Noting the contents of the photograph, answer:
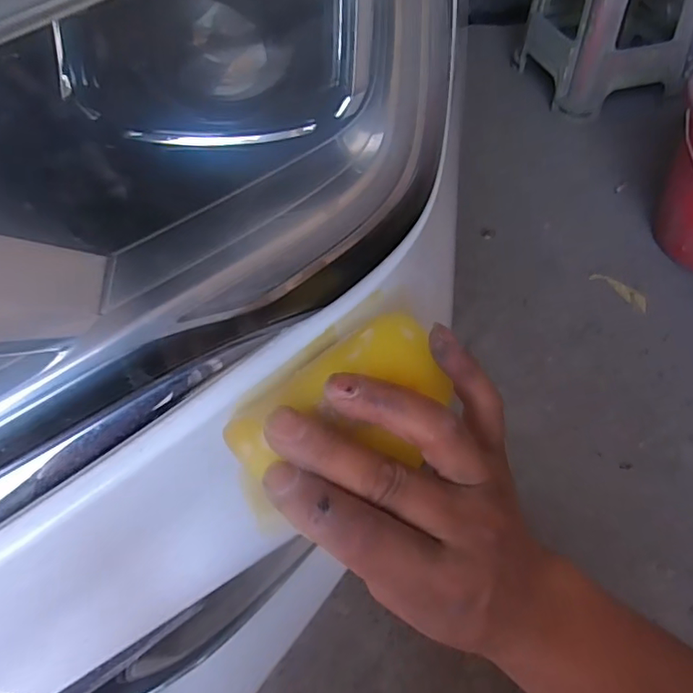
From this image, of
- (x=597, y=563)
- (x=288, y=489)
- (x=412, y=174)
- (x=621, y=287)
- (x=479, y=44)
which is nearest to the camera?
(x=288, y=489)

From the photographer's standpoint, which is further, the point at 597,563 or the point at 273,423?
the point at 597,563

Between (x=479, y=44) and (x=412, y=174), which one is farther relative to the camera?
(x=479, y=44)

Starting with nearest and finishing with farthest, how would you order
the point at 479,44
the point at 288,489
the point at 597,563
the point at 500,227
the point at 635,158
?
the point at 288,489
the point at 597,563
the point at 500,227
the point at 635,158
the point at 479,44

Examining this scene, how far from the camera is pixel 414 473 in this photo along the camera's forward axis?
8.22 inches

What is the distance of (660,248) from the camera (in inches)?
43.19

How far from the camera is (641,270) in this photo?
105.9cm

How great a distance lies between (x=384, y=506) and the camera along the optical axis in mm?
202

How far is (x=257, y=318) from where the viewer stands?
23.2cm

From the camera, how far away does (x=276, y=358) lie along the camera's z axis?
240 mm

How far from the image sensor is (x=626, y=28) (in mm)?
1611

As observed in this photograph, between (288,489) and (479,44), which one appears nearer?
(288,489)

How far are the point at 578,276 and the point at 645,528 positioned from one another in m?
0.541

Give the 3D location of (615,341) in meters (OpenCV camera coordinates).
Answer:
(0.507, -0.012, 0.952)

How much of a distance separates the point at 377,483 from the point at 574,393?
0.790m

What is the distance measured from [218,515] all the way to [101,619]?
68 millimetres

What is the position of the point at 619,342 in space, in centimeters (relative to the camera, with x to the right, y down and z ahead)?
(51.5, -0.9, 95.2)

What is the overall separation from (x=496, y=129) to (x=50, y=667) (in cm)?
139.8

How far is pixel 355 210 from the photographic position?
9.66 inches

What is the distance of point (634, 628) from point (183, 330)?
0.250 metres

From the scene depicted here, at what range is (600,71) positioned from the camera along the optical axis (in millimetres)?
1335

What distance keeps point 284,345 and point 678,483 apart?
0.801m

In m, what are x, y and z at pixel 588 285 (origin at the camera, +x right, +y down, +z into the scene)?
(0.514, -0.131, 1.075)
